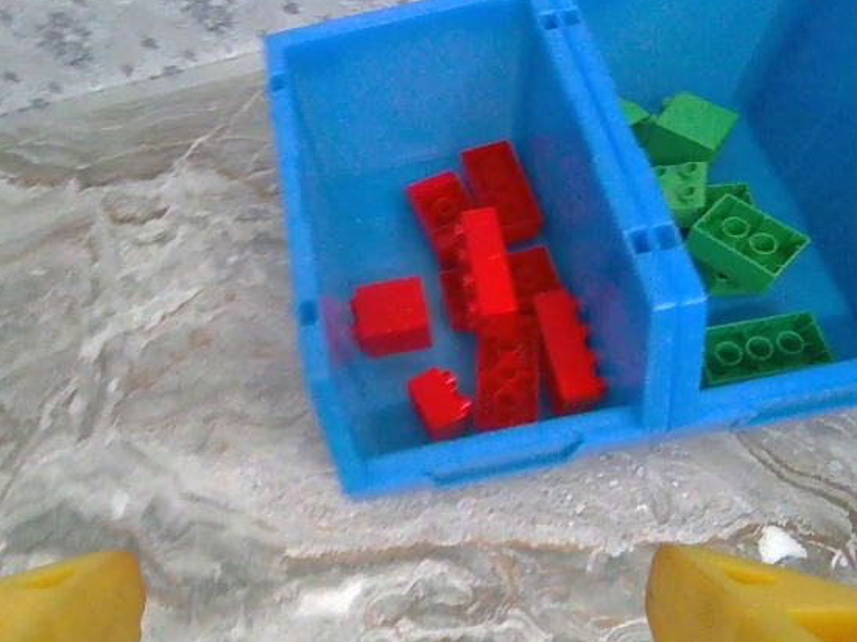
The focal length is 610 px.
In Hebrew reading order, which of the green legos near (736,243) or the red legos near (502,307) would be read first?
the green legos

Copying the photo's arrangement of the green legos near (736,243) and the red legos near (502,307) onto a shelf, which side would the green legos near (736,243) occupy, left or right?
right

